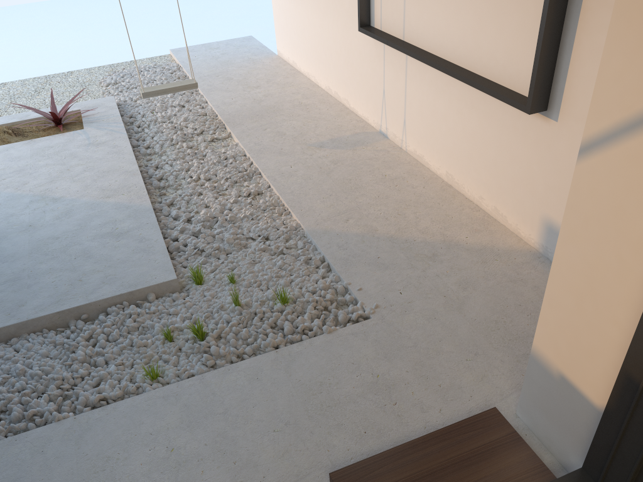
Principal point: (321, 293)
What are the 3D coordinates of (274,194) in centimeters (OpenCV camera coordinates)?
(-33, -69, 387)

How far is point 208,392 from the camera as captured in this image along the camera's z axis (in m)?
2.44

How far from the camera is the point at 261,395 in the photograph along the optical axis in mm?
2405

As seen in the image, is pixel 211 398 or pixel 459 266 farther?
pixel 459 266

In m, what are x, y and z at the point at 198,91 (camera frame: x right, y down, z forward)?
(-1.27, -2.10, 5.75)

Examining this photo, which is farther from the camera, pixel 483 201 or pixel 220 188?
pixel 220 188

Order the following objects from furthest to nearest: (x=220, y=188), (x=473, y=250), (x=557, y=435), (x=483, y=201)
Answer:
1. (x=220, y=188)
2. (x=483, y=201)
3. (x=473, y=250)
4. (x=557, y=435)

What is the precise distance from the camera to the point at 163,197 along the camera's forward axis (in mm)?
3999

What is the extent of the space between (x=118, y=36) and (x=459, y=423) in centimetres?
1098

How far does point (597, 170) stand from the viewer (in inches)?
59.0

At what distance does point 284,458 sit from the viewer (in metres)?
2.15

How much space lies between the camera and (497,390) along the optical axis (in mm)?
2343

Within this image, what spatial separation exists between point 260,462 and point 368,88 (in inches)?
132

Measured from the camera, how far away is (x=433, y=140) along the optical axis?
3.80m

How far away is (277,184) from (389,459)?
7.96 feet

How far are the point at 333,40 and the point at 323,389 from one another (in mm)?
3615

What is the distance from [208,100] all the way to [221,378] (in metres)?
3.71

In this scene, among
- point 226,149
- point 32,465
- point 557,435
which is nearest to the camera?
point 557,435

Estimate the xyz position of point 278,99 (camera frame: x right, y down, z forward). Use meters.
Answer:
(-0.41, -1.85, 5.28)

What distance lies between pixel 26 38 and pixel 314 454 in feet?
39.1

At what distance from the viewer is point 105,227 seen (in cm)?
349

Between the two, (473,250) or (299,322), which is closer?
(299,322)

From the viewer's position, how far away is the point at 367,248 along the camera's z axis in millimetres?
3232
